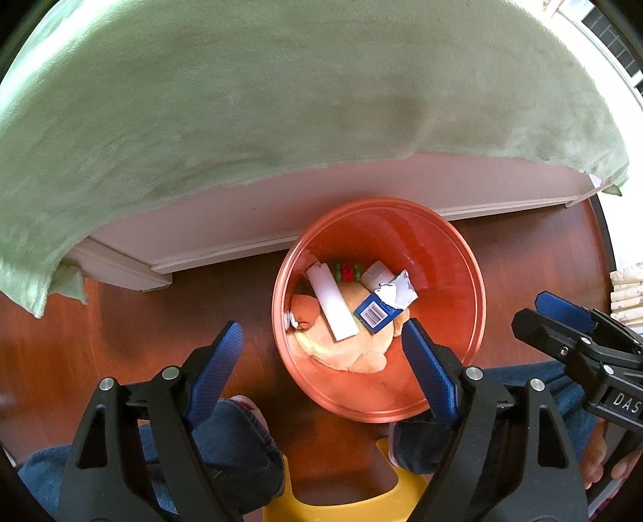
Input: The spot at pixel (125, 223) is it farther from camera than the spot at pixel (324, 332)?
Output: No.
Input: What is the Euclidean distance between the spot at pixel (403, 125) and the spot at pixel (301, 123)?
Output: 7.1 centimeters.
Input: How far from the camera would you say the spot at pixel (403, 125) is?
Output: 14.5 centimeters.
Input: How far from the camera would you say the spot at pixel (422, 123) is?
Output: 14.5 centimeters.
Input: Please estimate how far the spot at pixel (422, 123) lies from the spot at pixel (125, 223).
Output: 28.0 centimeters.
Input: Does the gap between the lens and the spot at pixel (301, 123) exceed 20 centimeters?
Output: No.
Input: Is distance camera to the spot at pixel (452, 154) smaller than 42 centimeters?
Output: Yes.
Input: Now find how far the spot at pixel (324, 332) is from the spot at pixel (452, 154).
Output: 29.7 centimeters.
